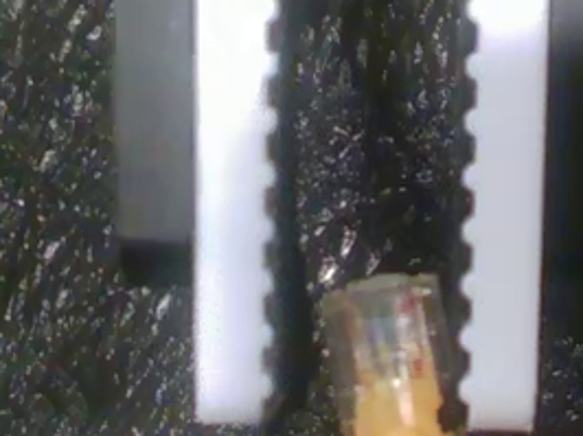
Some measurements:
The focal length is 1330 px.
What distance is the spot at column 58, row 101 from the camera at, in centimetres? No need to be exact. 39
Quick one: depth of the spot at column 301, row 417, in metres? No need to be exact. 0.36
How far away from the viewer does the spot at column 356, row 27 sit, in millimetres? 375
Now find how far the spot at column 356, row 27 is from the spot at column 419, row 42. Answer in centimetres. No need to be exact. 2
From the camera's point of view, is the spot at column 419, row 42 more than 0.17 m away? yep
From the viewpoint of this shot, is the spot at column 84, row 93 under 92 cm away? yep
